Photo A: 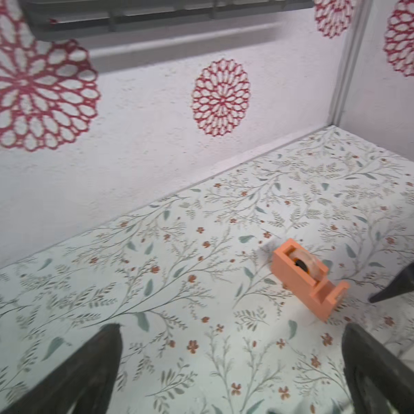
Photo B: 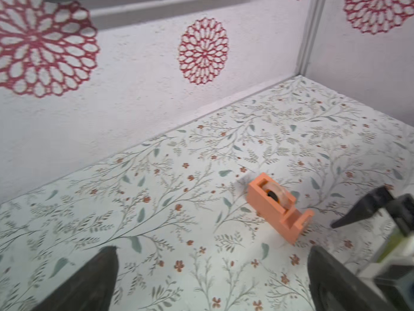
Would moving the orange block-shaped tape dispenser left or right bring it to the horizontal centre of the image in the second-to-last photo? Left.
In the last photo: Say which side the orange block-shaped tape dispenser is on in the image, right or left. Right.
